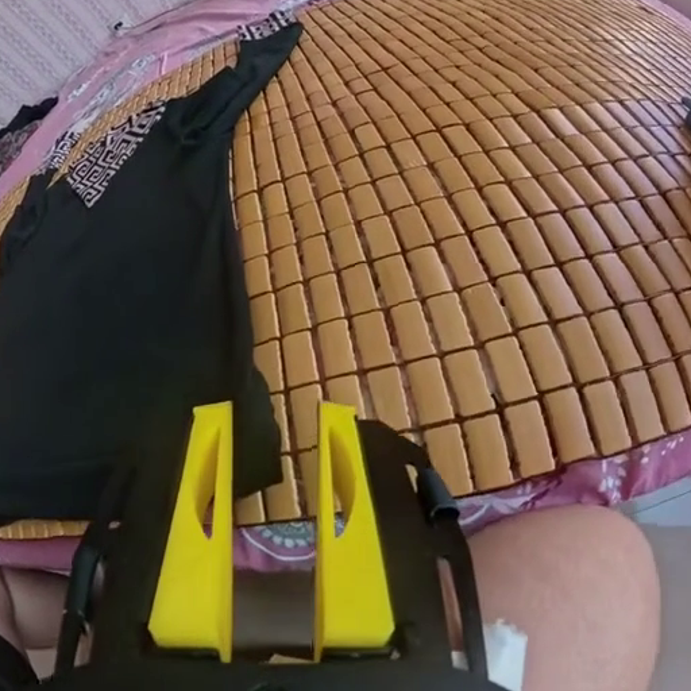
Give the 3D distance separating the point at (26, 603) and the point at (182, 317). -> ~0.484 m
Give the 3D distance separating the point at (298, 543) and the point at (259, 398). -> ~0.095 m
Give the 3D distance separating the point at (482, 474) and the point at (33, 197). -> ~0.798 m
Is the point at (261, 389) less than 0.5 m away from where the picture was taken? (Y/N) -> Y
